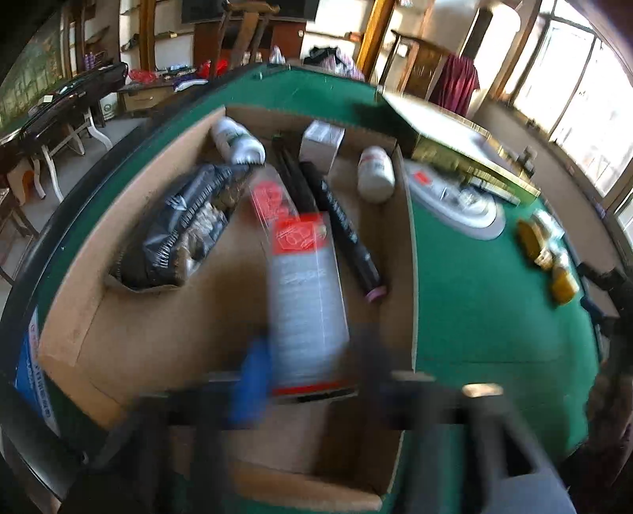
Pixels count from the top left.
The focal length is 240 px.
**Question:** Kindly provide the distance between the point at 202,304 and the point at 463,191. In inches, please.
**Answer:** 13.4

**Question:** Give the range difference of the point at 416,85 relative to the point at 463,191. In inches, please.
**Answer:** 25.1

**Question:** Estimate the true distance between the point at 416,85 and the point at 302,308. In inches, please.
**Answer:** 53.8

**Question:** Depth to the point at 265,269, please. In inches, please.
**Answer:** 6.3

